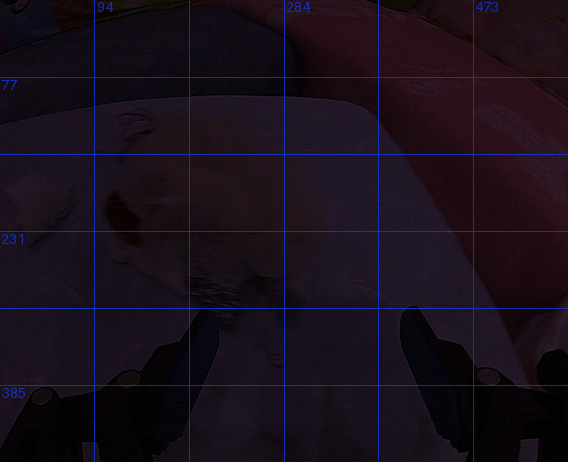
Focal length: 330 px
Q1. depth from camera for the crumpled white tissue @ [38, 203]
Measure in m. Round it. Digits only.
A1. 0.23

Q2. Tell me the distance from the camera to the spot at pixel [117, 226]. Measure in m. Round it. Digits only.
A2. 0.23

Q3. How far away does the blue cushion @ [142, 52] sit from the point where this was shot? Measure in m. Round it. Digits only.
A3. 0.55

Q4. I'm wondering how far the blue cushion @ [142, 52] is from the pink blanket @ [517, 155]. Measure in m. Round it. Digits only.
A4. 0.69

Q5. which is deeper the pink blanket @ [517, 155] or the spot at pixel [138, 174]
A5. pink blanket @ [517, 155]

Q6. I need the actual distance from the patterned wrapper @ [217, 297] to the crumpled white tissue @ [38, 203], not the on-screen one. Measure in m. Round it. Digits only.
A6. 0.18

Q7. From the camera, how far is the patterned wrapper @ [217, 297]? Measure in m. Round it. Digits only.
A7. 0.23

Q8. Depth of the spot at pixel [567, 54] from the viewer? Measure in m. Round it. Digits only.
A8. 0.58

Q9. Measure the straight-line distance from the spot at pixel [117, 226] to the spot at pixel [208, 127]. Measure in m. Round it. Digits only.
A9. 0.10

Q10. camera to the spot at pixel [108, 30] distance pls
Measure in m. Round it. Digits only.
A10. 0.62

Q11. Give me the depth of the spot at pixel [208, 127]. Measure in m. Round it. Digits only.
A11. 0.24

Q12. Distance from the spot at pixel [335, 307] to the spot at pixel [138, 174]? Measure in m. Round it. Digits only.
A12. 0.18

